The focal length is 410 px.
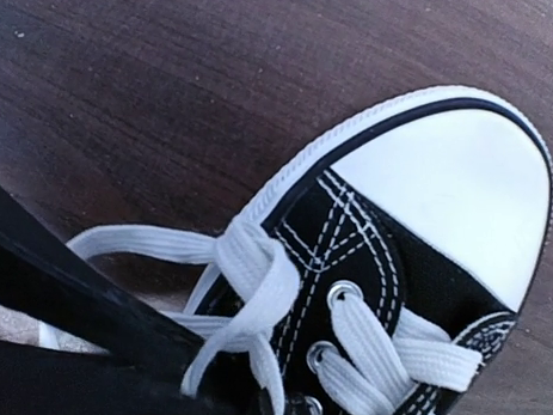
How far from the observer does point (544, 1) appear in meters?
0.147

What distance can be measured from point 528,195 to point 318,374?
0.076 metres

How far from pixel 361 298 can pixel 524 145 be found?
0.213ft

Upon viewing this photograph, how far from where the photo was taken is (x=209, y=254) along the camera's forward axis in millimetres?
122

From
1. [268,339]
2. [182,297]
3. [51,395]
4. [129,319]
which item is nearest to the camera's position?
[51,395]

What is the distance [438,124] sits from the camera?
10.3 centimetres

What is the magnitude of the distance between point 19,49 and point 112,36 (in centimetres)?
4.5

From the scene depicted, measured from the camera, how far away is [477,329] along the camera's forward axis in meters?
0.092

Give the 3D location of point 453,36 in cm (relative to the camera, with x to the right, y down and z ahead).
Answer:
(7.2, -6.9, 14.4)

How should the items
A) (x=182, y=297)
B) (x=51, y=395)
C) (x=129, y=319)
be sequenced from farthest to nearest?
1. (x=182, y=297)
2. (x=129, y=319)
3. (x=51, y=395)

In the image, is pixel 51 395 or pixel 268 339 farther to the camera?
pixel 268 339

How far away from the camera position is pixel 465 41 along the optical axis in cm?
14.5

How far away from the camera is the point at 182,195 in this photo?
138 mm

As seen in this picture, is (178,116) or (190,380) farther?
(178,116)

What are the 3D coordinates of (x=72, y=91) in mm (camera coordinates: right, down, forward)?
(-79, -44, 139)

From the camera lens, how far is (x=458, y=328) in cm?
9.3

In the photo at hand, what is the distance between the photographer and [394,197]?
10.2cm

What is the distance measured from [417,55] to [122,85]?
0.373ft

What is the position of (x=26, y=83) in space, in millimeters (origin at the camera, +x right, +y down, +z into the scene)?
(-102, -50, 139)

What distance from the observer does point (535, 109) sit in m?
0.144

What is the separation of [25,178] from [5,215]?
91mm

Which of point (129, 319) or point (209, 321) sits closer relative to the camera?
point (129, 319)
